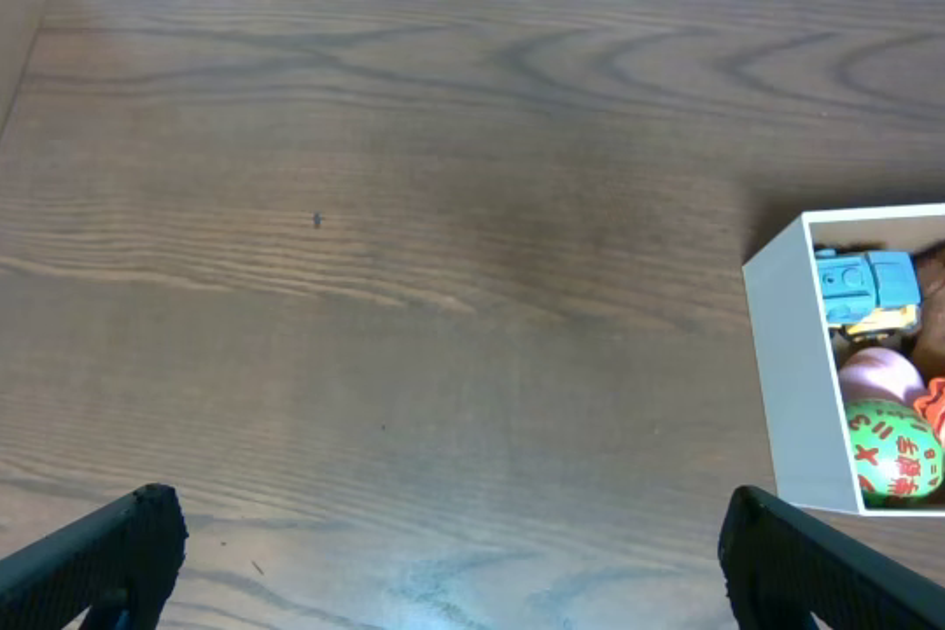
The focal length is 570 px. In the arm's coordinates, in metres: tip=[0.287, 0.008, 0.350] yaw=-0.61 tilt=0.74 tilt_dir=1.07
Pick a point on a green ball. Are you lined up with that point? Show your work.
Green ball: at (898, 452)
Spot straight below the gripper: (484, 488)
Offset right in the picture ≈ 0.242 m
Offset up in the picture ≈ 0.023 m
Picture right, in the arm's axes = (cos(yaw), sin(yaw)) = (cos(-0.61), sin(-0.61)) = (0.820, -0.573)
Picture up, in the arm's axes = (-sin(yaw), cos(yaw)) = (0.573, 0.820)
Move = offset right × picture right + offset up × picture up = 0.242 × (0.820, -0.573) + 0.023 × (0.573, 0.820) = (0.212, -0.120) m
New position = tip + move = (0.287, 0.008) + (0.212, -0.120) = (0.499, -0.112) m
Length of the move = √(0.212² + (-0.120)²) = 0.244 m
Lined up (within 0.02 m)? 0.244 ≥ 0.02, so no
